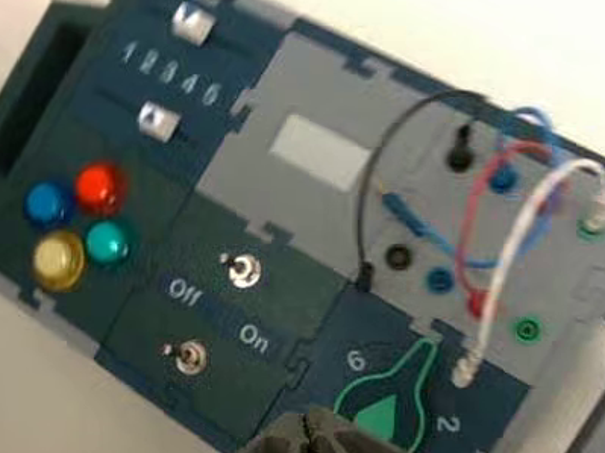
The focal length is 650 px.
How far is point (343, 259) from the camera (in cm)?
32.4
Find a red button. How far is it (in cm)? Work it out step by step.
Location: (97, 187)
Opposite edges: (100, 162), (100, 215)
Size in the image = 215 - 162 = 53 px
Actual size ~ 2.9 cm
Depth = focal length * actual size / size in the image = 650 * 2.9 / 53 = 35.6 cm
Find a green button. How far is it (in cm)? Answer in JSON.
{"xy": [106, 241], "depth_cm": 35.1}
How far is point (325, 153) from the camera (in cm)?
33.3
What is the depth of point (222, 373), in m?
0.34
